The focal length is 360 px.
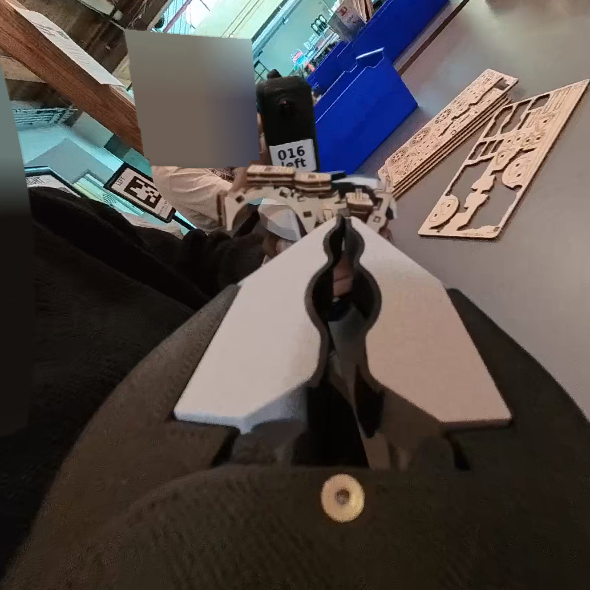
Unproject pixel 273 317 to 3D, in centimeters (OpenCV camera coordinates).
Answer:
(-0.4, 0.4, 8.8)

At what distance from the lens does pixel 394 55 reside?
0.847 meters

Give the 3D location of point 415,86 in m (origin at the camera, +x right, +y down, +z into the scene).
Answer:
(0.224, -0.386, 0.590)

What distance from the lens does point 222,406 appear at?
2.81 inches

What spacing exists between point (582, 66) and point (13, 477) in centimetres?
49.5

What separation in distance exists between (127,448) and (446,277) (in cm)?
24.3

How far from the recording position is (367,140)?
0.548m

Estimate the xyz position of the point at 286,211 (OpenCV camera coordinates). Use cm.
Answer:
(-0.3, -4.7, 19.5)

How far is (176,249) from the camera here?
0.462 m

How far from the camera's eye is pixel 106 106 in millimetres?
1755

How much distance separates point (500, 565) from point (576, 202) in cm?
23.5

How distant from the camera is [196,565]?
0.166 feet

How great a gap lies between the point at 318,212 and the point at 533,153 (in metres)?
0.201

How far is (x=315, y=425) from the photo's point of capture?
285mm

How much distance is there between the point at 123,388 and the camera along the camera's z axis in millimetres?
77

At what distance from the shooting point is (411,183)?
15.10 inches
